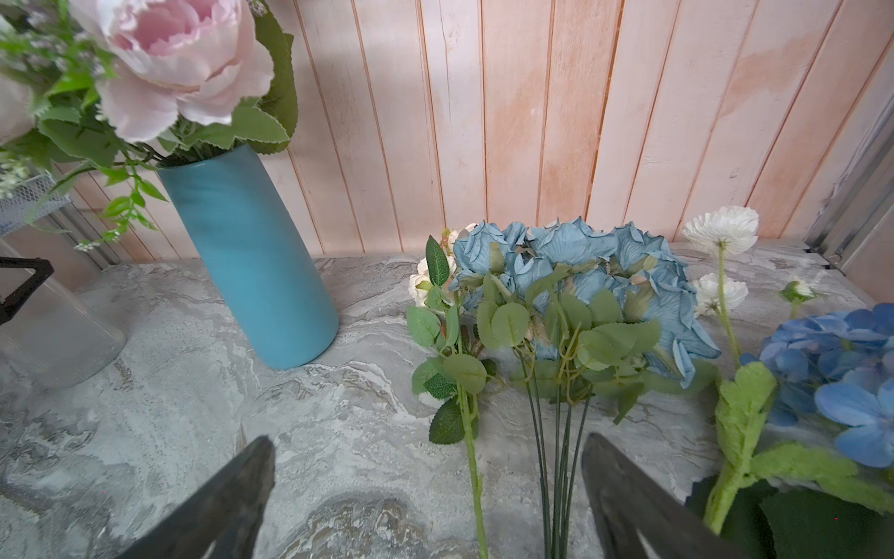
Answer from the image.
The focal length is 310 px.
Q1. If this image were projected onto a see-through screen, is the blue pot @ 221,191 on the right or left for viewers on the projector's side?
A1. Left

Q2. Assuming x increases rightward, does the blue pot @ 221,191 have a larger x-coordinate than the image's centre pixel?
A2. No

